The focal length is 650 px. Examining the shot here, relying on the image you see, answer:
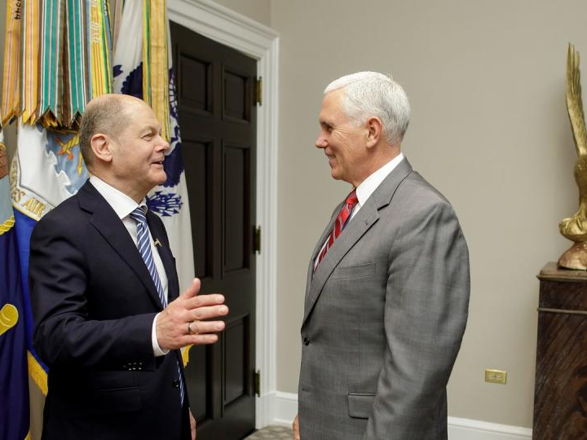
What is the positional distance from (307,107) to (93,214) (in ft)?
7.82

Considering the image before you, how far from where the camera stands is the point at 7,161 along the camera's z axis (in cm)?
181

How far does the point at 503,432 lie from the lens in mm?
3319

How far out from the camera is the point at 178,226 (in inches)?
100

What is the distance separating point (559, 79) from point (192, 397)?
2325 mm

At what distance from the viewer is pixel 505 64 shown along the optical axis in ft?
10.7

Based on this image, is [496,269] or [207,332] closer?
[207,332]

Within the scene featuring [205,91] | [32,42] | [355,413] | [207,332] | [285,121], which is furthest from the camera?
[285,121]

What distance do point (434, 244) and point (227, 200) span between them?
2114 millimetres

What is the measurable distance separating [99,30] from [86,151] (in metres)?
0.64

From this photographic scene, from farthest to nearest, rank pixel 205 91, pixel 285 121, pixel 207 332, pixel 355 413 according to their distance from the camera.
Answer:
pixel 285 121
pixel 205 91
pixel 355 413
pixel 207 332

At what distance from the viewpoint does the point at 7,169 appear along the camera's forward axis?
175 centimetres

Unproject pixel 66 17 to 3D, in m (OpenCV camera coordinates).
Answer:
(-0.66, -0.59, 1.90)

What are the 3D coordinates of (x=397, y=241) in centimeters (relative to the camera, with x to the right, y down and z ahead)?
(22, 5, 139)

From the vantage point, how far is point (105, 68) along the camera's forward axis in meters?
1.99

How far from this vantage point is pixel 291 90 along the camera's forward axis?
3721mm

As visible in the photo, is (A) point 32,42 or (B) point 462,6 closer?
(A) point 32,42

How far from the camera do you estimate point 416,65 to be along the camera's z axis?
11.3 feet

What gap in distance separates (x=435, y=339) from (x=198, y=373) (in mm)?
2011

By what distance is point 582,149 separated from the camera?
2.86m

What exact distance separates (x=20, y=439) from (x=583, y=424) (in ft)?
7.19

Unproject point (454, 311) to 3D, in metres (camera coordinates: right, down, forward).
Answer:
(0.34, 0.19, 1.38)

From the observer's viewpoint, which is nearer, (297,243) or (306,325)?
(306,325)
